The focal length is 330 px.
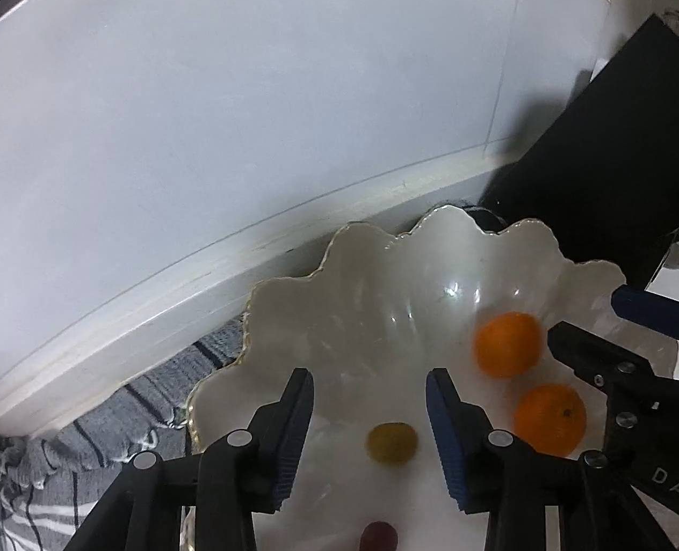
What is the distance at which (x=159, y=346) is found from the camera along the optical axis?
0.672 ft

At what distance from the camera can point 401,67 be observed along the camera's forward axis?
17.3 cm

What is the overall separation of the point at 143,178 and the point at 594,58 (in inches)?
17.80

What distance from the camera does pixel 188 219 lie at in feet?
0.59

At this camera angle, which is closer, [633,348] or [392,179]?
[633,348]

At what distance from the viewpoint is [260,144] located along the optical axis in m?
0.17

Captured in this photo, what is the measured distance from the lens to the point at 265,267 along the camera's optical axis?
0.22 meters

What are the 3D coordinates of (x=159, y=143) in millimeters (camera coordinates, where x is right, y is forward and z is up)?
(-91, 138, 66)

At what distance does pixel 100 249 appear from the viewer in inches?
6.12

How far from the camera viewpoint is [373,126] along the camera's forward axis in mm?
201

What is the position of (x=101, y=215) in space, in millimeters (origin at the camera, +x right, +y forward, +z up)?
(-129, 143, 34)

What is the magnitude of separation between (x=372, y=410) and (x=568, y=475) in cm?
13.5

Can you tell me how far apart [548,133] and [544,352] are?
0.502ft

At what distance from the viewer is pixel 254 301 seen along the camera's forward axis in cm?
16.0

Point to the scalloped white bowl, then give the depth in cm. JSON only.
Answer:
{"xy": [352, 272], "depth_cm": 18.8}

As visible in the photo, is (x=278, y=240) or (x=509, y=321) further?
(x=278, y=240)

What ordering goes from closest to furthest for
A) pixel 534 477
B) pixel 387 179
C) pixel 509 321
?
pixel 534 477 < pixel 509 321 < pixel 387 179

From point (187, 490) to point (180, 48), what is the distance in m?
0.17
